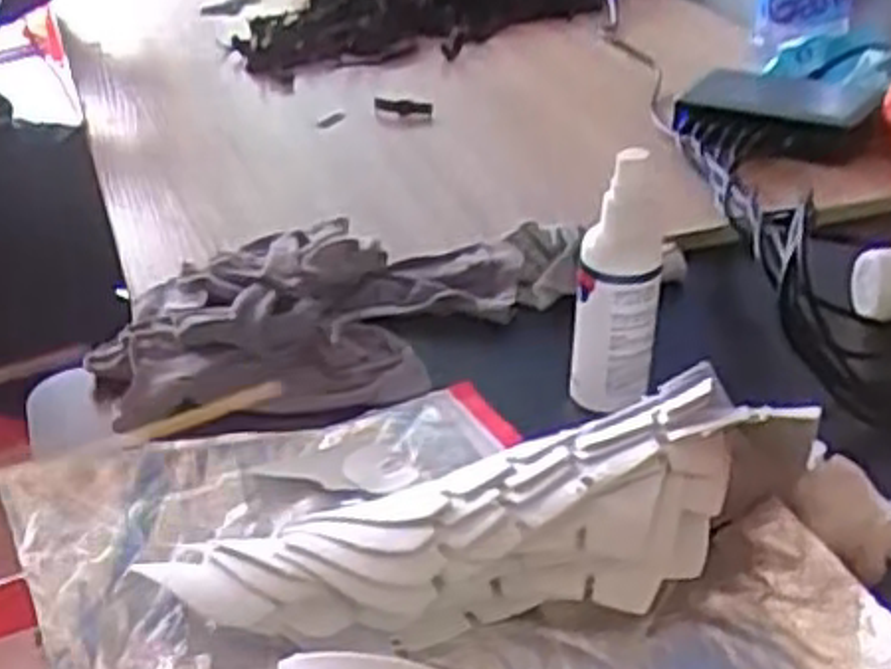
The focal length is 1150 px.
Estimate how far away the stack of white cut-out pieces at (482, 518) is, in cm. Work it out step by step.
Endpoints: (187, 612), (817, 411)
Actual size ≈ 27.6 cm
Size in the image = sqrt((817 - 187)^2 + (612 - 411)^2) = 661 px
Depth = focal length * actual size / size in the image = 1150 * 27.6 / 661 = 48.0 cm
